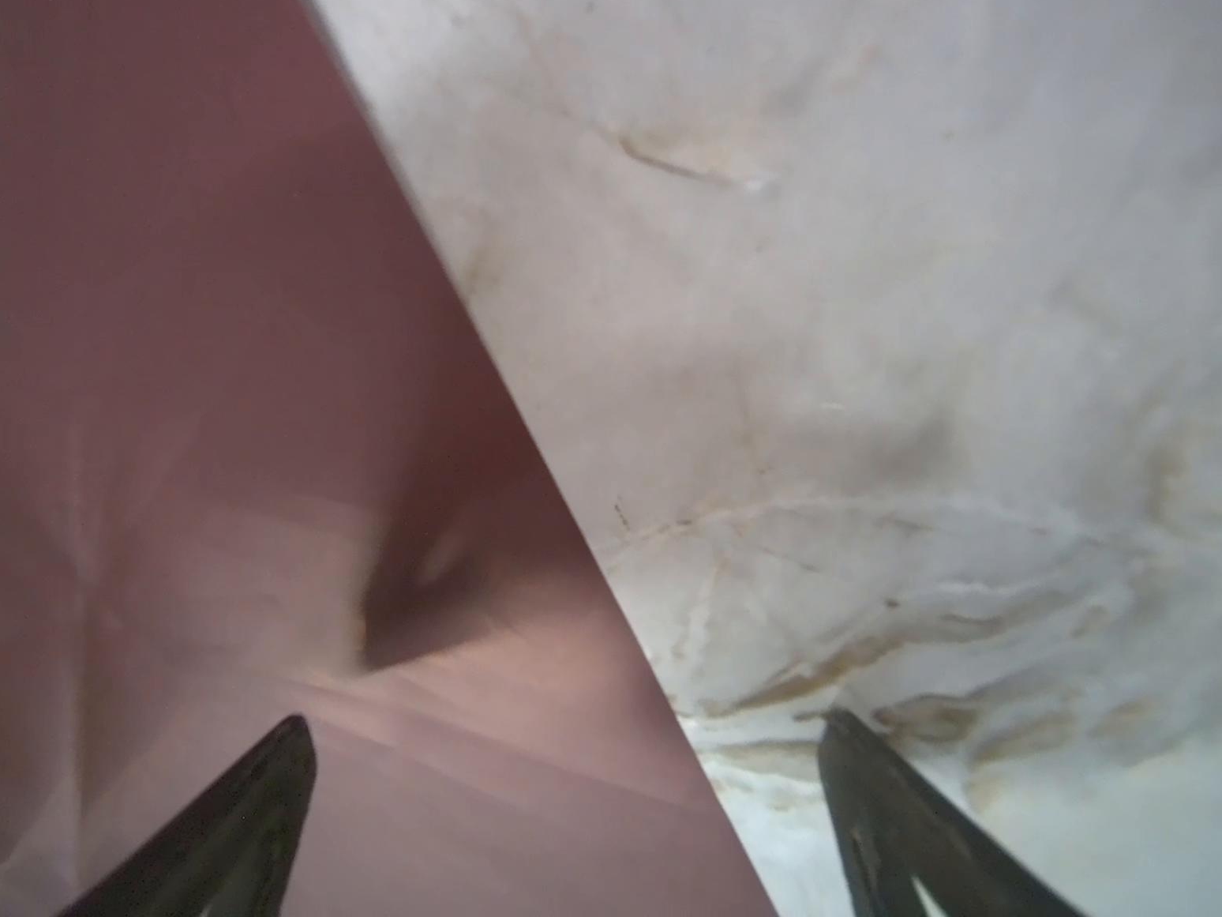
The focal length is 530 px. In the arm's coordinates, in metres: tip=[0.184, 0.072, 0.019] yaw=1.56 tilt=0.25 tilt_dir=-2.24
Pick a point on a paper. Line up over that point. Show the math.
Paper: at (108, 381)
Spot straight below the gripper: (572, 703)
Error right in the picture: about -0.085 m
Error up in the picture: about 0.057 m
Picture right, in the arm's axes = (cos(yaw), sin(yaw)) = (cos(1.56), sin(1.56)) = (0.011, 1.000)
Picture up, in the arm's axes = (-sin(yaw), cos(yaw)) = (-1.000, 0.011)
Move = error right * picture right + error up * picture up = -0.085 * (0.011, 1.000) + 0.057 * (-1.000, 0.011) = (-0.058, -0.084) m
Target = tip + move = (0.184, 0.072) + (-0.058, -0.084) = (0.126, -0.012) m
Length of the move = sqrt((-0.058)^2 + (-0.084)^2) = 0.102 m
Lined up to begin with (within 0.02 m)? 0.102 >= 0.02, so no
